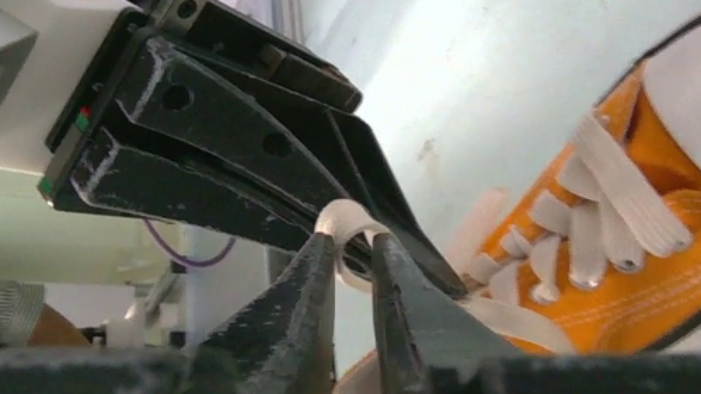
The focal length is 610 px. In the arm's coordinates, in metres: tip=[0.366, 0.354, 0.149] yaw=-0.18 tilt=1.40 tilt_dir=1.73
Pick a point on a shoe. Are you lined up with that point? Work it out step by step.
Shoe: pixel (689, 220)
Where the gripper would land if lowered vertically: (614, 265)
Offset right in the picture ≈ 0.025 m
Offset up in the picture ≈ 0.010 m
Picture right, in the arm's axes = (cos(yaw), sin(yaw)) = (cos(-0.18), sin(-0.18)) = (0.984, -0.179)
Picture up, in the arm's axes = (-sin(yaw), cos(yaw)) = (0.179, 0.984)
Move = offset right × picture right + offset up × picture up = 0.025 × (0.984, -0.179) + 0.010 × (0.179, 0.984) = (0.026, 0.005) m
New position = tip + move = (0.366, 0.354) + (0.026, 0.005) = (0.392, 0.359) m
Length of the move = √(0.026² + 0.005²) = 0.026 m
Lined up (within 0.02 m)? 0.026 ≥ 0.02, so no
